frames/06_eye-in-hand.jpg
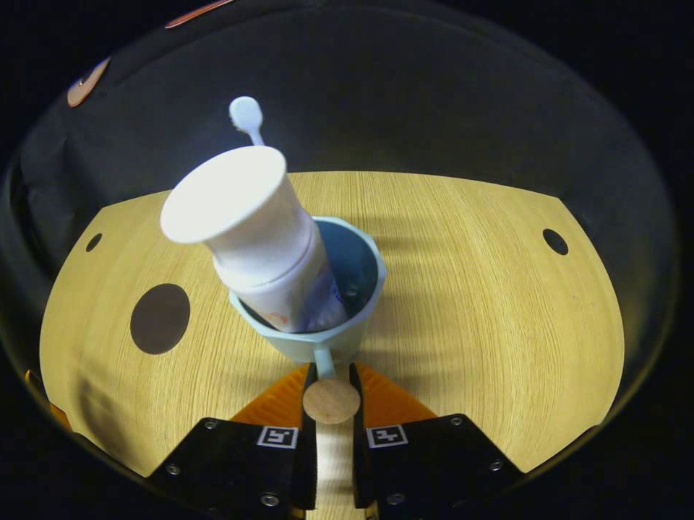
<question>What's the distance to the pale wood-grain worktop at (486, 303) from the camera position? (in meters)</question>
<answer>Approximately 0.194 m</answer>
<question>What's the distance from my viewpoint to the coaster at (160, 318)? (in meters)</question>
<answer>Approximately 0.173 m</answer>
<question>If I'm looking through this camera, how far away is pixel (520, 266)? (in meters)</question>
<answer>Approximately 0.222 m</answer>
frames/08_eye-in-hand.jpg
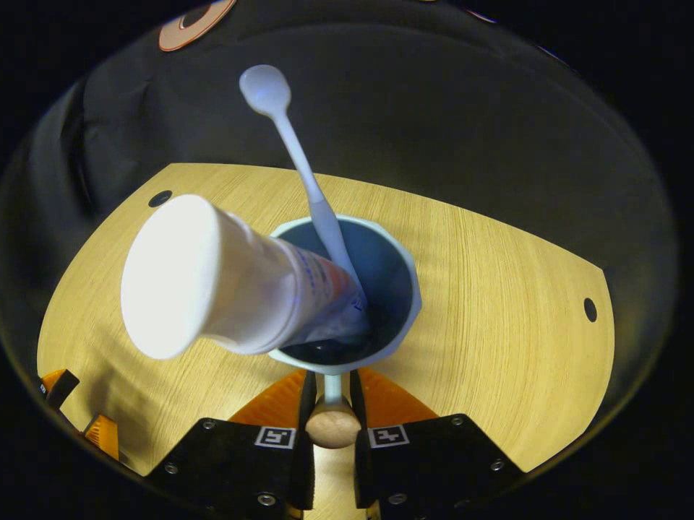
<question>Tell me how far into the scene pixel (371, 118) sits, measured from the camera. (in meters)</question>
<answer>Approximately 0.242 m</answer>
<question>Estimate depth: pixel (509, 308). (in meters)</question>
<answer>Approximately 0.246 m</answer>
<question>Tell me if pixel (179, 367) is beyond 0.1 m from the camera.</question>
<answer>Yes</answer>
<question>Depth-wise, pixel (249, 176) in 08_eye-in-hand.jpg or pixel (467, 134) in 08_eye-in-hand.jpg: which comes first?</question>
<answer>Pixel (467, 134) in 08_eye-in-hand.jpg</answer>
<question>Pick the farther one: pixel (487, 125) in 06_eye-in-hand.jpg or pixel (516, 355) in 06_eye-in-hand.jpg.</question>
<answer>Pixel (487, 125) in 06_eye-in-hand.jpg</answer>
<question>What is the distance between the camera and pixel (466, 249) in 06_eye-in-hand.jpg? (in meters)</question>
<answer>Approximately 0.236 m</answer>
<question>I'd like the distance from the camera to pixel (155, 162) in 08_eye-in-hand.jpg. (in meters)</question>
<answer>Approximately 0.383 m</answer>
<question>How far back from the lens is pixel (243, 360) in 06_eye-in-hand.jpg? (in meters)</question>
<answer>Approximately 0.159 m</answer>
